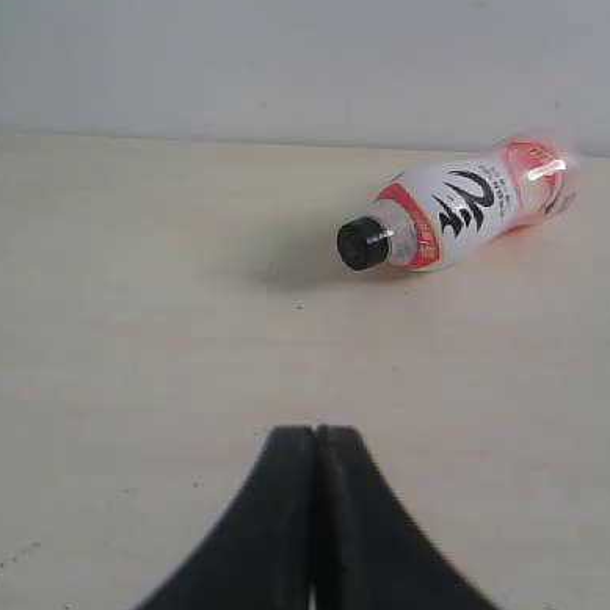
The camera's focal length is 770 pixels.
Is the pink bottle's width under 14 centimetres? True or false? true
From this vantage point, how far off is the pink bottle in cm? 47.3
